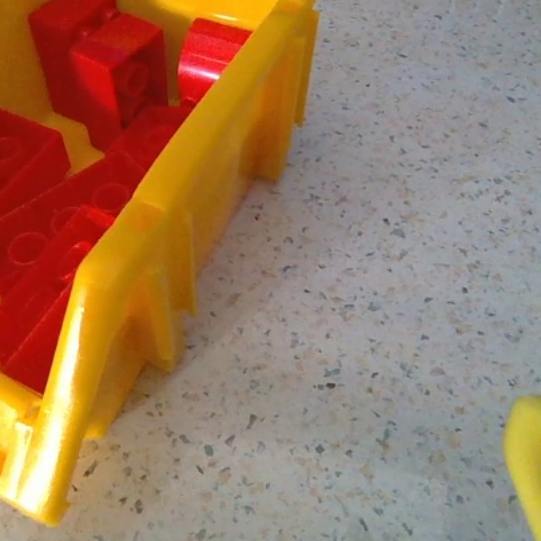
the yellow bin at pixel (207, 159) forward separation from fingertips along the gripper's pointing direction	5.1 centimeters
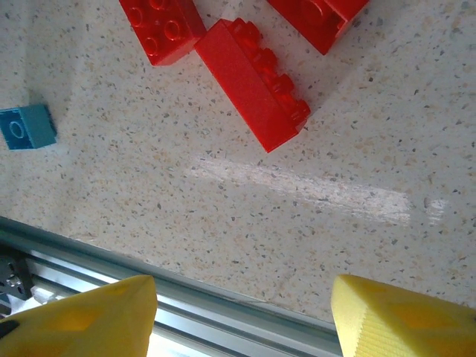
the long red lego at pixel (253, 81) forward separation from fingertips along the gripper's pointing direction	7.4 centimeters
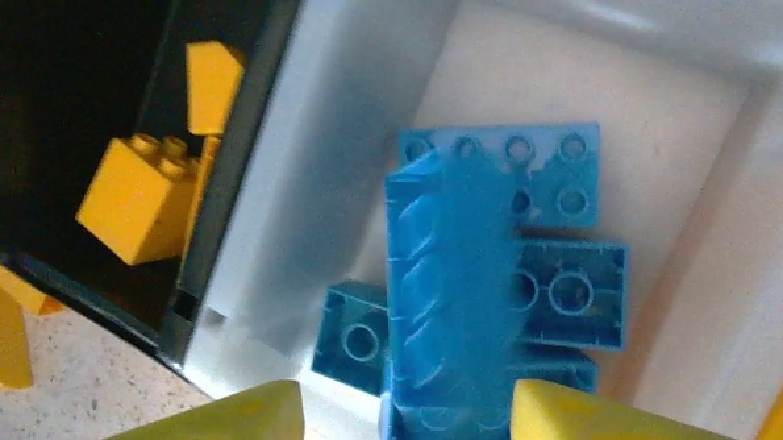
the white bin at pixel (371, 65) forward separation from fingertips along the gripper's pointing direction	7.7 centimeters
